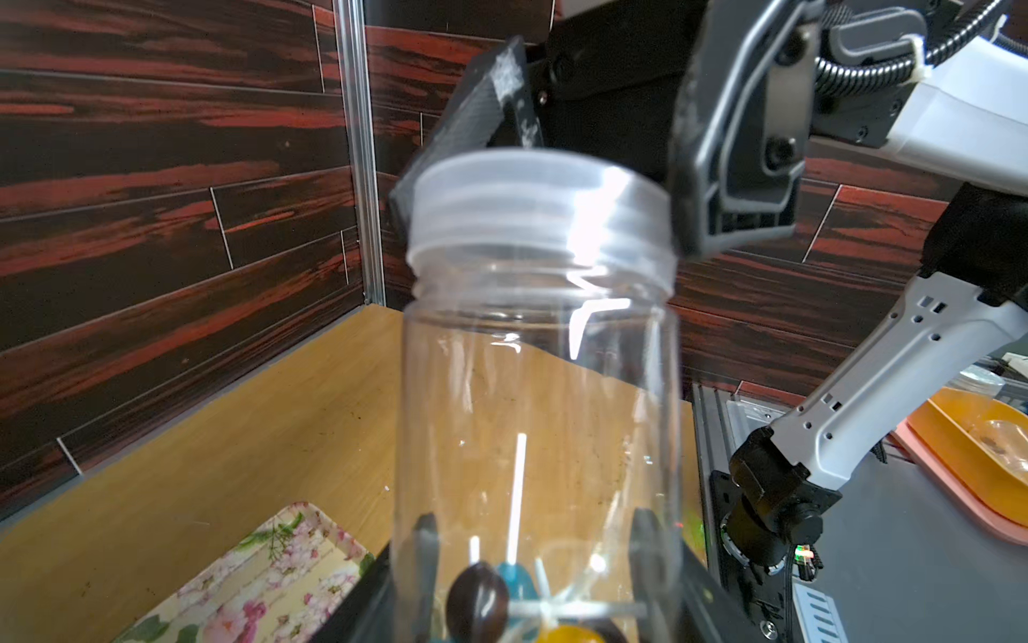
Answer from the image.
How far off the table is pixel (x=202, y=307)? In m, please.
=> approximately 0.12 m
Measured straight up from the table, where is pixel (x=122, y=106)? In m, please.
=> approximately 0.35 m
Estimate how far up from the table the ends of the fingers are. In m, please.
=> approximately 0.31 m
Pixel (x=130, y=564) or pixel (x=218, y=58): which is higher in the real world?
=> pixel (x=218, y=58)
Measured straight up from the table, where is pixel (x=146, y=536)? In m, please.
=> approximately 0.00 m
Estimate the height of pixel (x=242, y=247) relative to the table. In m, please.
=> approximately 0.18 m
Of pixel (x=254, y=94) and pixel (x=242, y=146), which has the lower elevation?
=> pixel (x=242, y=146)
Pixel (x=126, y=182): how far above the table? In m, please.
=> approximately 0.28 m
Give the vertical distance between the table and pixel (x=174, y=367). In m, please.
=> approximately 0.05 m
